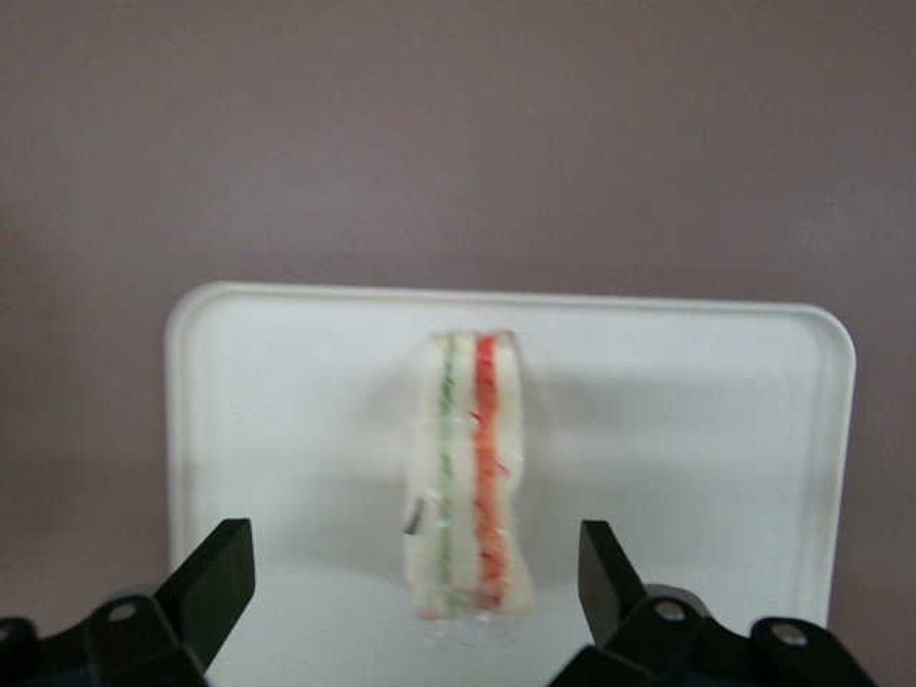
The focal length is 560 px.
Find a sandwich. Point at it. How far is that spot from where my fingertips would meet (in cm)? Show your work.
Where the fingertips would meet: pixel (420, 528), depth ~ 16.3 cm
Sandwich: pixel (473, 480), depth ~ 29.8 cm
Forward = object depth - fingertip depth = 29.8 - 16.3 = 13.5 cm
Right of the fingertips ~ 1.8 cm
Down from the fingertips ~ 1.7 cm
Distance = sqrt(forward**2 + right**2 + down**2) = sqrt(13.5**2 + 1.8**2 + 1.7**2) = 13.7 cm
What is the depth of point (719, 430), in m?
0.323
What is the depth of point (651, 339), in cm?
31.7
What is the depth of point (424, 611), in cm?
30.5
